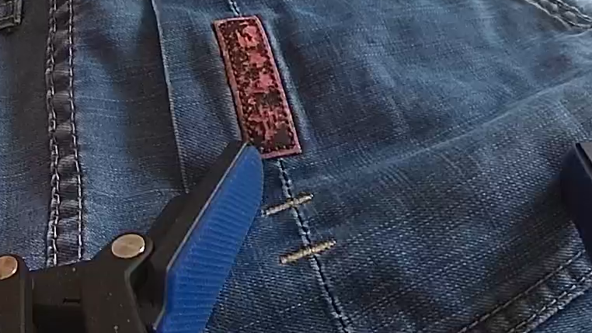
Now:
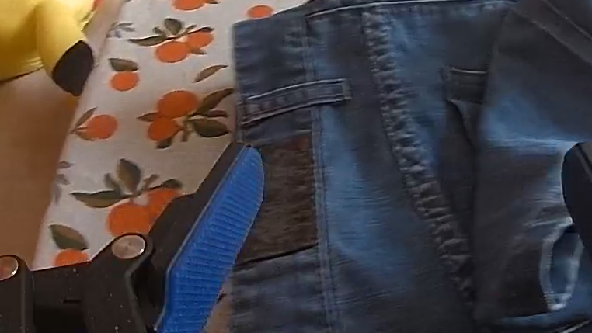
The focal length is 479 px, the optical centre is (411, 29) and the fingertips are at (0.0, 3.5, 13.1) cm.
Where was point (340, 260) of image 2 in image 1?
out of view
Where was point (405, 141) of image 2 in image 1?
[62, 82]
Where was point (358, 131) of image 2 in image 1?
[22, 69]
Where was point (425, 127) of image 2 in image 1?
[98, 55]
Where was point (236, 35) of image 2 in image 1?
out of view
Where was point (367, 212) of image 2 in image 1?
out of view
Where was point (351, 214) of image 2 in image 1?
out of view
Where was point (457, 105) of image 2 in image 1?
[159, 15]
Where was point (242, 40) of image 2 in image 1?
out of view
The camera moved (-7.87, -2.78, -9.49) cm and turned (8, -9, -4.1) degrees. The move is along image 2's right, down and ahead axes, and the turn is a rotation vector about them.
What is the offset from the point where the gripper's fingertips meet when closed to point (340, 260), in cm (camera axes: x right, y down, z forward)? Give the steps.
Match in image 1: out of view, so can't triangulate
Estimated depth ≈ 16.2 cm
Right of the camera ≈ -2.6 cm
Down from the camera ≈ 8.6 cm
Offset = (right, down, depth) - fingertips = (-2.6, 8.6, 16.2) - (0.0, 3.5, 13.1) = (-2.6, 5.1, 3.1) cm
If I closed now, would that point be between the fingertips? no
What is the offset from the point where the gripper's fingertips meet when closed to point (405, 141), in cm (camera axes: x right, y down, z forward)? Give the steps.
Match in image 1: (62, 82)
Lens distortion: too large to triangulate
Estimated depth ≈ 21.0 cm
Right of the camera = (x - centre x) × depth / focal length = (405 - 411) × 21.0 / 479 = -0.3 cm
Down from the camera = (y - centre y) × depth / focal length = (141 - 29) × 21.0 / 479 = 4.9 cm
Offset = (right, down, depth) - fingertips = (-0.3, 4.9, 21.0) - (0.0, 3.5, 13.1) = (-0.3, 1.4, 7.9) cm
If I closed now, would that point be between the fingertips? no
